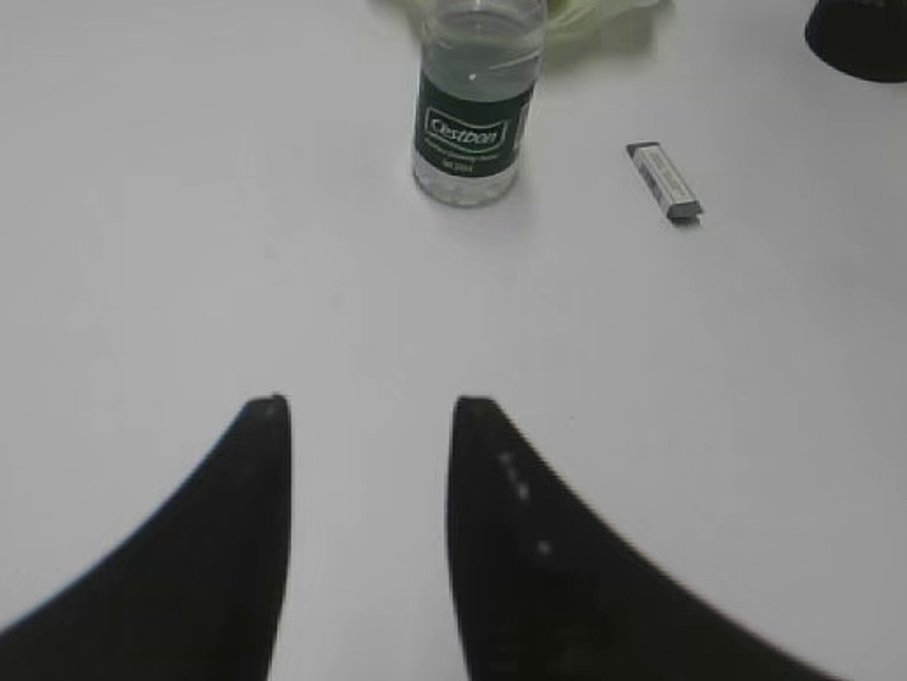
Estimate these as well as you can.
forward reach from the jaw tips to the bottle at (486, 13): 30.2 cm
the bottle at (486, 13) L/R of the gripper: Right
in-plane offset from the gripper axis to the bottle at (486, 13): Right by 5.8 cm, up by 2.7 cm
